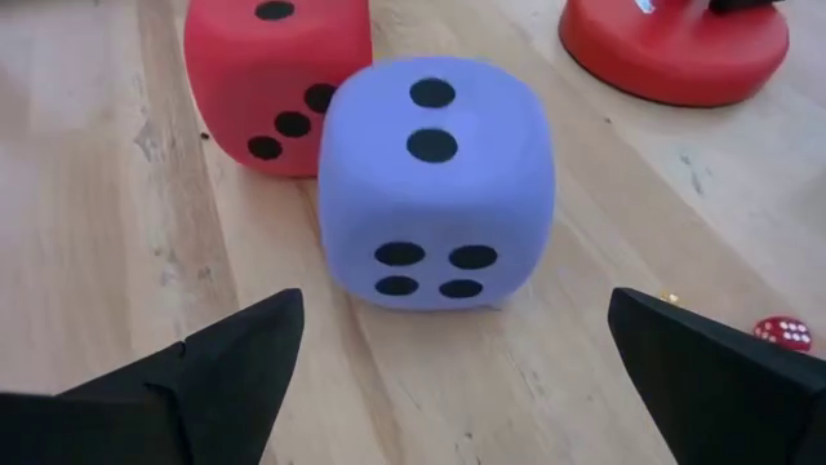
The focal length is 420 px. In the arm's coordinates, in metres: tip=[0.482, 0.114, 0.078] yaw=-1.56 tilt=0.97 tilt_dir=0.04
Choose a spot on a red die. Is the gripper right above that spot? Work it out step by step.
Red die: at (274, 51)
Spot straight below the gripper: (450, 387)
Offset right in the picture ≈ -0.068 m
Offset up in the picture ≈ 0.108 m
Picture right, in the arm's axes = (cos(yaw), sin(yaw)) = (cos(-1.56), sin(-1.56)) = (0.011, -1.000)
Picture up, in the arm's axes = (-sin(yaw), cos(yaw)) = (1.000, 0.011)
Move = offset right × picture right + offset up × picture up = -0.068 × (0.011, -1.000) + 0.108 × (1.000, 0.011) = (0.107, 0.069) m
New position = tip + move = (0.482, 0.114) + (0.107, 0.069) = (0.589, 0.183) m
Length of the move = √(0.107² + 0.069²) = 0.127 m
Lined up (within 0.02 m)? 0.127 ≥ 0.02, so no
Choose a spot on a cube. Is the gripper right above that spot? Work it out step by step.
Cube: at (436, 167)
Spot straight below the gripper: (450, 387)
Offset right in the picture ≈ -0.005 m
Offset up in the picture ≈ 0.045 m
Picture right, in the arm's axes = (cos(yaw), sin(yaw)) = (cos(-1.56), sin(-1.56)) = (0.011, -1.000)
Picture up, in the arm's axes = (-sin(yaw), cos(yaw)) = (1.000, 0.011)
Move = offset right × picture right + offset up × picture up = -0.005 × (0.011, -1.000) + 0.045 × (1.000, 0.011) = (0.045, 0.005) m
New position = tip + move = (0.482, 0.114) + (0.045, 0.005) = (0.527, 0.119) m
Length of the move = √(0.045² + 0.005²) = 0.045 m
Lined up (within 0.02 m)? 0.045 ≥ 0.02, so no
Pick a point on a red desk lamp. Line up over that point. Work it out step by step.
Red desk lamp: at (687, 52)
Spot straight below the gripper: (450, 387)
Offset right in the picture ≈ 0.157 m
Offset up in the picture ≈ 0.196 m
Picture right, in the arm's axes = (cos(yaw), sin(yaw)) = (cos(-1.56), sin(-1.56)) = (0.011, -1.000)
Picture up, in the arm's axes = (-sin(yaw), cos(yaw)) = (1.000, 0.011)
Move = offset right × picture right + offset up × picture up = 0.157 × (0.011, -1.000) + 0.196 × (1.000, 0.011) = (0.198, -0.155) m
New position = tip + move = (0.482, 0.114) + (0.198, -0.155) = (0.680, -0.041) m
Length of the move = √(0.198² + (-0.155)²) = 0.251 m
Lined up to begin with (within 0.02 m)? 0.251 ≥ 0.02, so no
